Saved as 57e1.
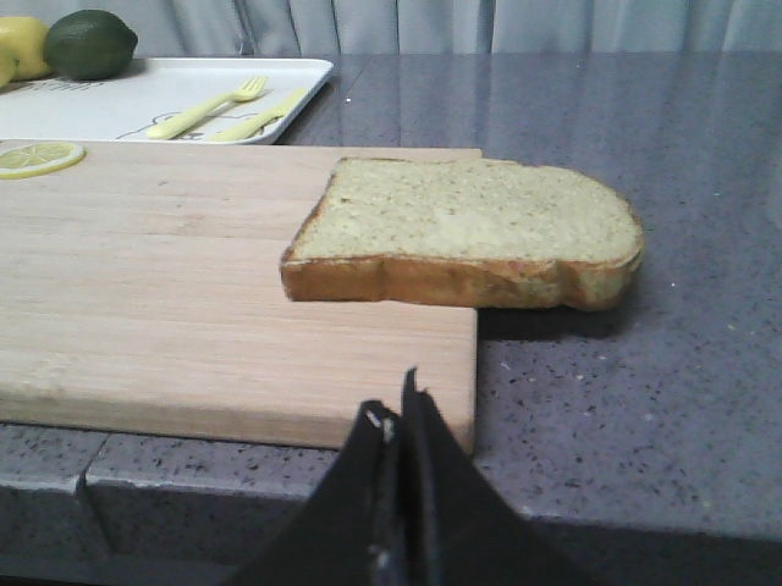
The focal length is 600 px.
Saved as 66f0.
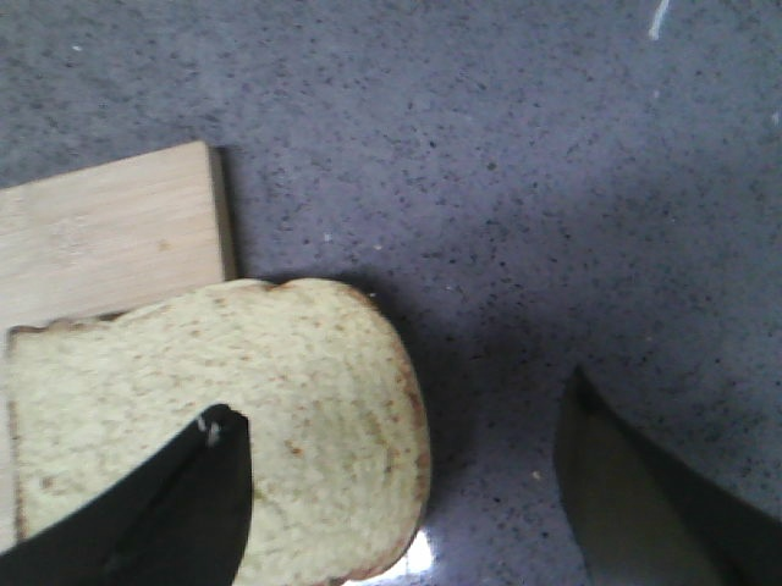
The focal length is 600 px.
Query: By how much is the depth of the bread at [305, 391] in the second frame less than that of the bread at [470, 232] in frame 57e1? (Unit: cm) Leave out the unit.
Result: 4.0
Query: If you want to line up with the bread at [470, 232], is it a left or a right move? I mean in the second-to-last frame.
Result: right
